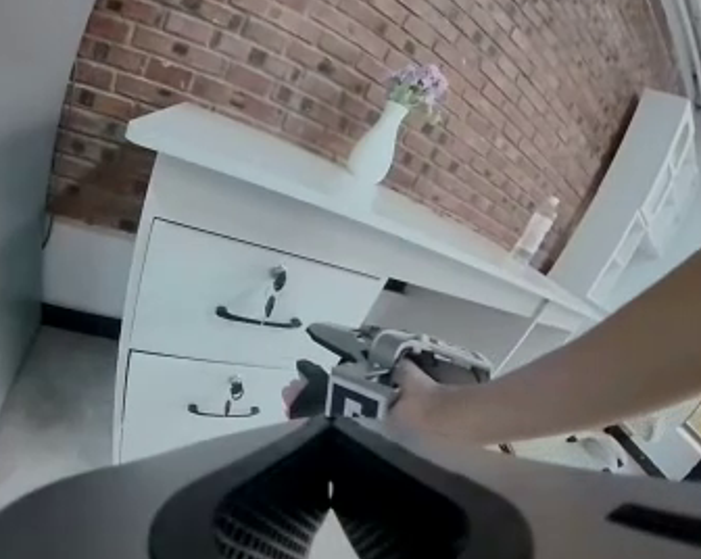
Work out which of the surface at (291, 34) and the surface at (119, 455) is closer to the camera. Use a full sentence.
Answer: Between the surface at (291, 34) and the surface at (119, 455), the lens is nearest to the surface at (119, 455).
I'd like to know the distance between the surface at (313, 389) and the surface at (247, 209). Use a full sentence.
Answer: The estimated distance from the surface at (247, 209) to the surface at (313, 389) is 189 mm.
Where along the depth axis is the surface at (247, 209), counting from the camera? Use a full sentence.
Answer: In this image, the depth of the surface at (247, 209) is roughly 309 mm.
